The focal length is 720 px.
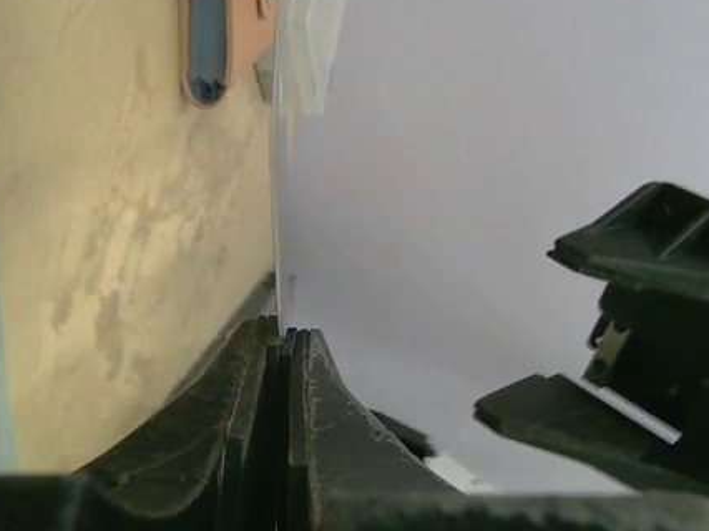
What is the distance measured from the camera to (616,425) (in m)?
0.274

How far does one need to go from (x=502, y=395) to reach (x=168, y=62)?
0.216 meters

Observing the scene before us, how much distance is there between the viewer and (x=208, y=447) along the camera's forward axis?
0.083 m

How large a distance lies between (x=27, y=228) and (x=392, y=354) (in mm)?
588

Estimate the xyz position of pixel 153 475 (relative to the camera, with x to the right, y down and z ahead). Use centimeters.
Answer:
(-2.0, 2.1, 7.2)

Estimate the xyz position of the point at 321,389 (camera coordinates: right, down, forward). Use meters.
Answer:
(-0.005, 0.017, 0.103)

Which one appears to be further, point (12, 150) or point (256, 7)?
point (256, 7)

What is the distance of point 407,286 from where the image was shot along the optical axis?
770mm

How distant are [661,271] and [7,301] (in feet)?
0.692

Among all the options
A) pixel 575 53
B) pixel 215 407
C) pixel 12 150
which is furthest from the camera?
pixel 575 53

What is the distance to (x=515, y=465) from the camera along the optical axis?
81.0cm

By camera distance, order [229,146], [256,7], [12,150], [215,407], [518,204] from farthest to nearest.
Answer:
[518,204] > [229,146] > [256,7] > [12,150] > [215,407]

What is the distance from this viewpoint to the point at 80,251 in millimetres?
278

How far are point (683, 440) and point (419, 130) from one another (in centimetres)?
49.6

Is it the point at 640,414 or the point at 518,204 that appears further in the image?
the point at 518,204

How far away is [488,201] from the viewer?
0.735m

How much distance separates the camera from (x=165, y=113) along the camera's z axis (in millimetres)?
343

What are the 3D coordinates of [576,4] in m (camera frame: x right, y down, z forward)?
(0.210, -0.248, 0.673)

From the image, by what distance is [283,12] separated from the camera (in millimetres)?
418

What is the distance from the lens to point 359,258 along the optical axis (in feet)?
2.519

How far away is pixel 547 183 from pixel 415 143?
0.137m

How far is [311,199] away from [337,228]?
0.041m

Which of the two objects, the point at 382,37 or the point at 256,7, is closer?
the point at 256,7
